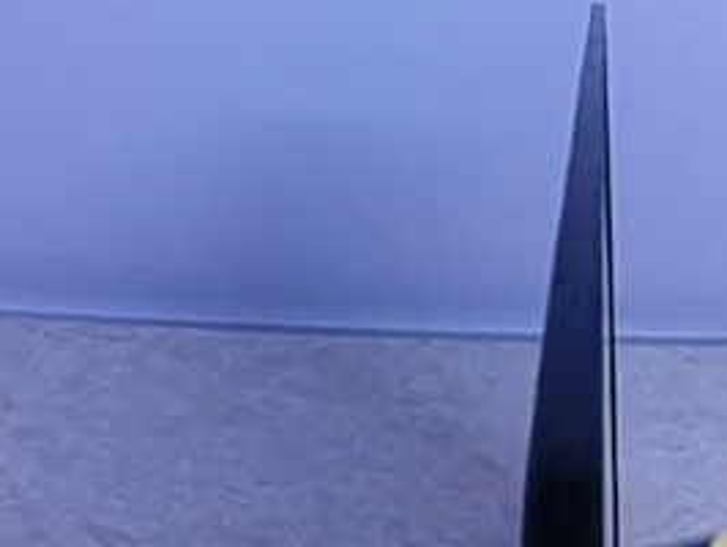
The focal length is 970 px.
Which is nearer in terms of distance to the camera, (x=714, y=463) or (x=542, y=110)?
(x=714, y=463)

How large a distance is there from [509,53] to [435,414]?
253 millimetres

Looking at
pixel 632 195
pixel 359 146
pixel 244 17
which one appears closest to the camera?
pixel 244 17

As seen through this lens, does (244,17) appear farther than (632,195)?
No

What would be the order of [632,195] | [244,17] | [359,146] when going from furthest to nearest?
[632,195]
[359,146]
[244,17]

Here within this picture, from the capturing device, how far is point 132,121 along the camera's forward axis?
0.616 meters

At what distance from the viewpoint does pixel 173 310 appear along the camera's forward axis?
68.7 cm

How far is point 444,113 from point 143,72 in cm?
21.0

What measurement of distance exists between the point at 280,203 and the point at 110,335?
147 millimetres

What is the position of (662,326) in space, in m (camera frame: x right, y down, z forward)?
(0.259, 0.047, 0.812)

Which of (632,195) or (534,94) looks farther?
(632,195)

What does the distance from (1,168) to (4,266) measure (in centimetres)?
7.1

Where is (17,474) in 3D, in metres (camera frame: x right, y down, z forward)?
(-0.187, 0.106, 0.490)

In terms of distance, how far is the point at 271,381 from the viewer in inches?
24.51

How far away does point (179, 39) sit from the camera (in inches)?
23.53

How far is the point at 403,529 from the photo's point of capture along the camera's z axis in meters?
0.517

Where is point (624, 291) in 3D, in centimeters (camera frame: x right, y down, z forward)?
(21.7, 1.5, 78.4)

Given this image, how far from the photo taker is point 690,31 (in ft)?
2.234

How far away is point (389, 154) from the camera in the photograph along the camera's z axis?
67.2cm

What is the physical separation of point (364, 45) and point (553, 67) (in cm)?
14.0

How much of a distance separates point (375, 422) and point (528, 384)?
13.5 cm

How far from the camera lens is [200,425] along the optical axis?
566 millimetres

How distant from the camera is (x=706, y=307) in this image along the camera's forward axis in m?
0.815
